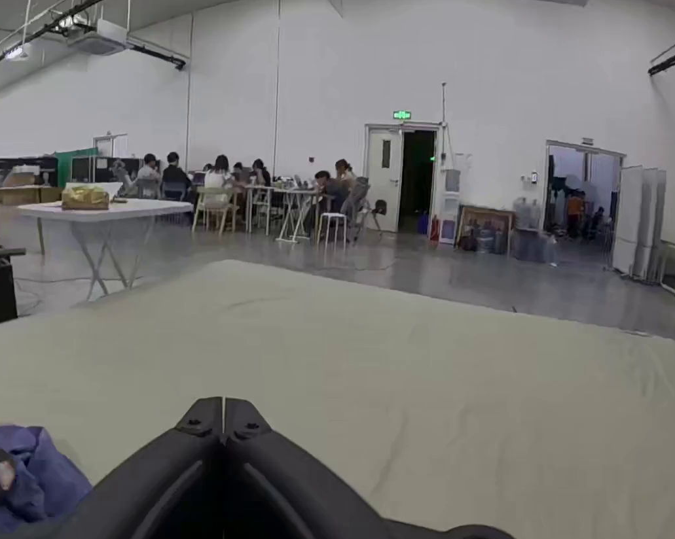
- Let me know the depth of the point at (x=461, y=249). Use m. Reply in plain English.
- It's about 6.47 m away.
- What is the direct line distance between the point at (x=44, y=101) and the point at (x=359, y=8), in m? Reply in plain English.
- I'd say 8.69 m.
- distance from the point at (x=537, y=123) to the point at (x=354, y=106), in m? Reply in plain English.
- Around 3.61 m.
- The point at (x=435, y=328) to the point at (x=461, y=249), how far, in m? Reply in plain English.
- Just about 5.77 m.
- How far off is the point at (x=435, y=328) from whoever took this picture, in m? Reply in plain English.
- About 1.05 m from the camera.
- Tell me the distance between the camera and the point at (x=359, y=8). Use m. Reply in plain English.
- I'd estimate 6.56 m.
